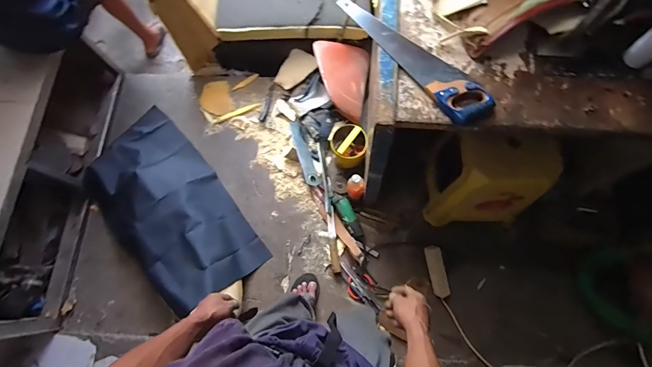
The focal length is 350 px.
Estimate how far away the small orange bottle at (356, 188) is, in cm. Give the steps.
Opposite edges: (356, 174), (356, 200)
Actual size ≈ 10.5 cm
Size in pixels = 200 - 174 = 26 px
Distance = focal length · actual size / size in pixels = 350 · 10.5 / 26 = 141.3 cm
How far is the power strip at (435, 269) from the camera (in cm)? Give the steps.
Opposite edges: (431, 245), (443, 298)
Actual size ≈ 21.0 cm
Size in pixels = √((443 - 431)² + (298 - 245)²) = 54 px
Distance = focal length · actual size / size in pixels = 350 · 21.0 / 54 = 136.1 cm
